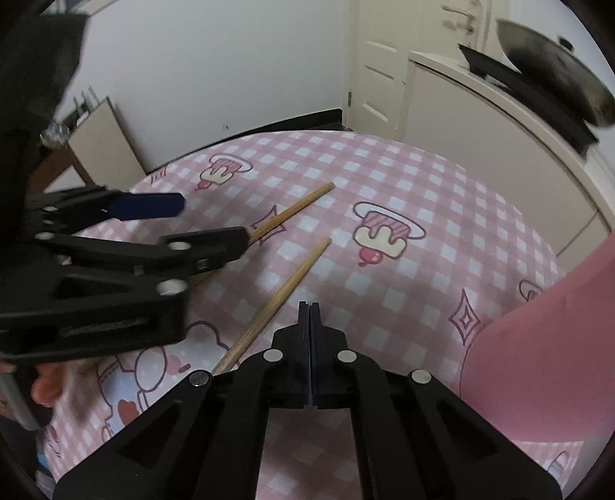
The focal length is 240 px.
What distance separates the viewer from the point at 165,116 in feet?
3.340

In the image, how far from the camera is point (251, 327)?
0.123 m

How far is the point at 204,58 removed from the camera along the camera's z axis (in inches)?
33.47

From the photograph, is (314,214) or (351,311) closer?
(351,311)

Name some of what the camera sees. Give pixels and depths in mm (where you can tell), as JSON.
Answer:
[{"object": "pink holder", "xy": [538, 339]}, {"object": "shorter chopstick", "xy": [284, 292], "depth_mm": 133}, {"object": "longer chopstick", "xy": [296, 209], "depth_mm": 164}]

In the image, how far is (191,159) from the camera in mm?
218

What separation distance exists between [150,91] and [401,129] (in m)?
1.274

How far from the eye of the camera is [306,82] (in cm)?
119.1

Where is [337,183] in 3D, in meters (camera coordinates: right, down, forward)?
(0.024, -0.053, 0.181)

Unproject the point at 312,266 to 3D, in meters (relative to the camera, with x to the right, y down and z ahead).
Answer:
(0.004, 0.010, 0.143)

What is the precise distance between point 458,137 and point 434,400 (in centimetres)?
39.3

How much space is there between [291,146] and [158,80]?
4.162 feet

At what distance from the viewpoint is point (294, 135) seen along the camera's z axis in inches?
8.83

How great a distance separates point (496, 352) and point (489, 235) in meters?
0.108

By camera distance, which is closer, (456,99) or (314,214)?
(314,214)

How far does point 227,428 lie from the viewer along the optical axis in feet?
0.148

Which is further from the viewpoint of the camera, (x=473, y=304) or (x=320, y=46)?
(x=320, y=46)

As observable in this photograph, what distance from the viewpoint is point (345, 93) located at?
129.1 centimetres
